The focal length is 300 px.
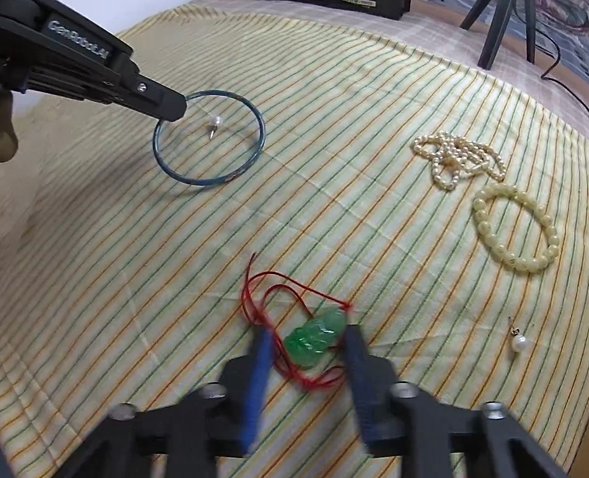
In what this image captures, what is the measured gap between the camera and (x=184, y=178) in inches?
6.54

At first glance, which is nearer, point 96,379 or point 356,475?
point 356,475

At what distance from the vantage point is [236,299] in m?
0.13

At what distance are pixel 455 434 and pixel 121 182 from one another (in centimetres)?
21.5

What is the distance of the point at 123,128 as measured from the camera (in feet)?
0.67

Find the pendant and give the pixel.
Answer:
(314, 335)

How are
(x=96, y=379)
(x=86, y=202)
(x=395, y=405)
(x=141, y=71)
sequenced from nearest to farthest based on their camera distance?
(x=395, y=405) < (x=96, y=379) < (x=86, y=202) < (x=141, y=71)

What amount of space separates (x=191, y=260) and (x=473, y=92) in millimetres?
253

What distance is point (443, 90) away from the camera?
20.5 cm

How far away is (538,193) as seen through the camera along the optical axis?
0.494ft

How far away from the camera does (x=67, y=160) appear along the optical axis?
19.7 centimetres

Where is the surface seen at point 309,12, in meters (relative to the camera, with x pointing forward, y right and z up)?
(0.312, 0.016, 0.295)

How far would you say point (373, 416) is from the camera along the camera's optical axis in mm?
69

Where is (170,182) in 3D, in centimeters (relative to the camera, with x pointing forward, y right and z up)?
(17.0, -7.5, 3.5)

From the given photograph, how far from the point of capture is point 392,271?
0.432 ft

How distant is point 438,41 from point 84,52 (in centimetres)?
35.0

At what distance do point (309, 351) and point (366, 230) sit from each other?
0.207 feet
